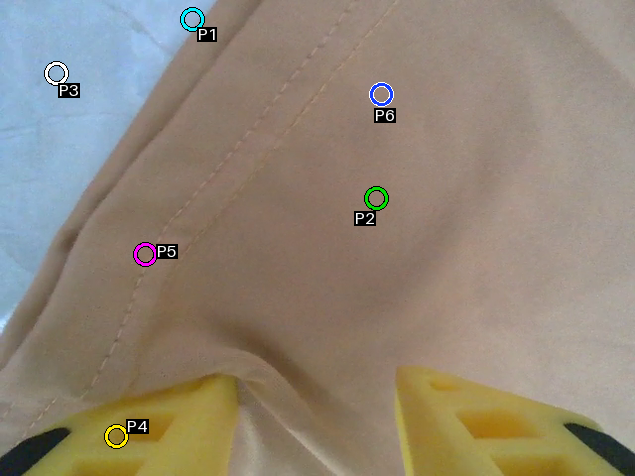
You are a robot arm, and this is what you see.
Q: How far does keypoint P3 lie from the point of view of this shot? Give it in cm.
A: 7.1 cm
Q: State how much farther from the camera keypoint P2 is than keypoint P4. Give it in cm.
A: 2.2 cm
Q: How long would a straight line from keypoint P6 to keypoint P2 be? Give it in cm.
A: 2.2 cm
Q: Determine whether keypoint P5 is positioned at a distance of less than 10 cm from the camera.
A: Yes
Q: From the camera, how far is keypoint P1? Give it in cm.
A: 7.3 cm
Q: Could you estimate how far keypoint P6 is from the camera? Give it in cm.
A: 8.3 cm
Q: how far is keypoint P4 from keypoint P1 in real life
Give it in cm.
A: 7.7 cm
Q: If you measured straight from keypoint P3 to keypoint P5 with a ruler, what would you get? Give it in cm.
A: 3.7 cm
